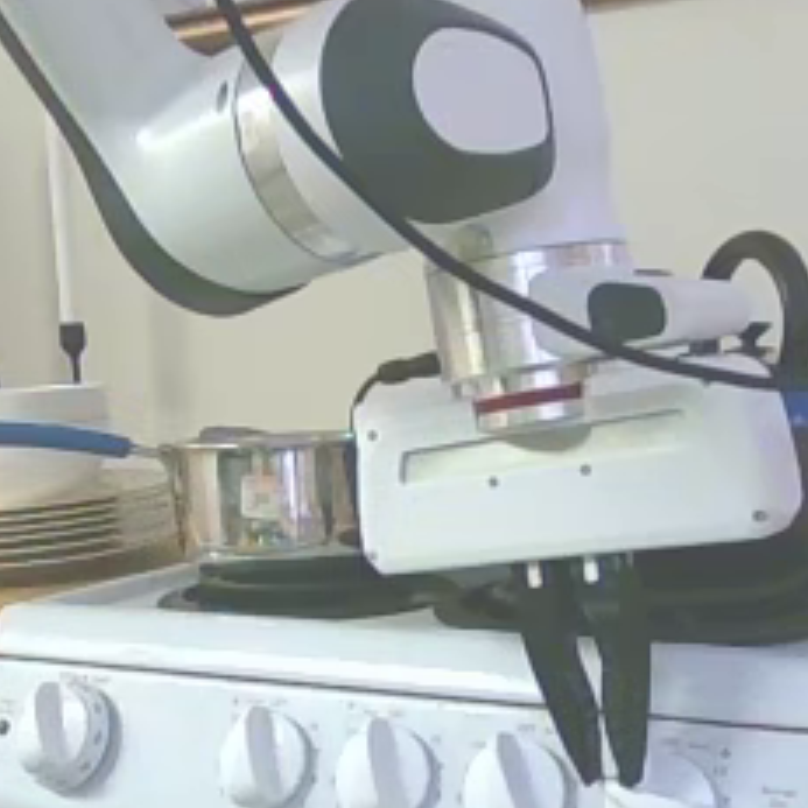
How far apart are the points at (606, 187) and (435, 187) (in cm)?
11.3
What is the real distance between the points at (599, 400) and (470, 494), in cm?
7.7
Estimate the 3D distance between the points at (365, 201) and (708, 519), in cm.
17.9
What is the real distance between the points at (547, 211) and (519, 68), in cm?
6.1
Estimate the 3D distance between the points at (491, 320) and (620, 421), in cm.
6.6
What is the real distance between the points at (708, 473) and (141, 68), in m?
0.271
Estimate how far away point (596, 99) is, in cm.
55.9
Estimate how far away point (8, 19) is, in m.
0.512
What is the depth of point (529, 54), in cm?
50.8
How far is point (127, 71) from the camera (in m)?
0.537
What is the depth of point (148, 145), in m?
0.532
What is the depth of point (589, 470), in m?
0.562
